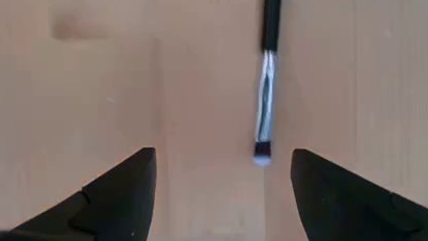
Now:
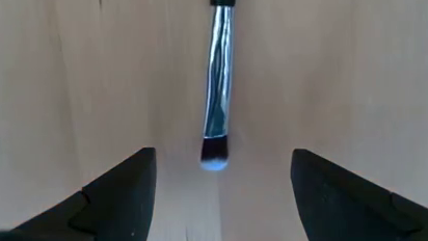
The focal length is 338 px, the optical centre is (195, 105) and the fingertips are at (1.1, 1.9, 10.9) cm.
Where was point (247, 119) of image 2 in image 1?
[286, 129]
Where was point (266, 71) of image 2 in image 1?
[298, 95]
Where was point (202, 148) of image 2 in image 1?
[254, 148]
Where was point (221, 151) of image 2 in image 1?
[267, 151]
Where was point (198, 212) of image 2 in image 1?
[250, 197]
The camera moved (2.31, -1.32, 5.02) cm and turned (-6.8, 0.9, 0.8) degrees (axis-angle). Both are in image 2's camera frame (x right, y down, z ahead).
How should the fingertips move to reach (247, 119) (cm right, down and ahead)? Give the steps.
In image 1: (286, 129)
Lens distortion: small
With the camera's turn undone = (286, 129) rotated by (6.8, -0.9, -0.8) degrees = (280, 88)
Parallax in x = 280 - 247 = 33 px
Pixels from centre = 280 - 195 = 85 px
Depth = (focal length * move right - pixels from centre * move ahead) / parallax = (338 * 2.31 - 85 * 5.02) / 33 = (780.78 - 426.7) / 33 = 354.08 / 33 = 10.7 cm
Right of the camera = (x - centre x) * depth / focal length = (247 - 195) * 10.7 / 338 = 1.6 cm
Down from the camera = (y - centre y) * depth / focal length = (119 - 105) * 10.7 / 338 = 0.4 cm
From the fingertips = (right, down, depth) - fingertips = (1.6, 0.4, 10.7) - (1.1, 1.9, 10.9) = (0.5, -1.5, -0.2) cm
Between the fingers? maybe
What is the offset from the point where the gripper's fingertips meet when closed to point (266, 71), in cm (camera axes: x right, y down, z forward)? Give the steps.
In image 1: (298, 95)
Lens distortion: small
With the camera's turn undone = (298, 95) rotated by (6.8, -0.9, -0.8) degrees = (293, 53)
Parallax in x = 293 - 266 = 27 px
Pixels from centre = 293 - 195 = 98 px
Depth = (focal length * move right - pixels from centre * move ahead) / parallax = (338 * 2.31 - 98 * 5.02) / 27 = (780.78 - 491.96) / 27 = 288.82 / 27 = 10.7 cm
Right of the camera = (x - centre x) * depth / focal length = (266 - 195) * 10.7 / 338 = 2.2 cm
Down from the camera = (y - centre y) * depth / focal length = (71 - 105) * 10.7 / 338 = -1.1 cm
From the fingertips = (right, down, depth) - fingertips = (2.2, -1.1, 10.7) - (1.1, 1.9, 10.9) = (1.1, -3.0, -0.2) cm
Between the fingers? no
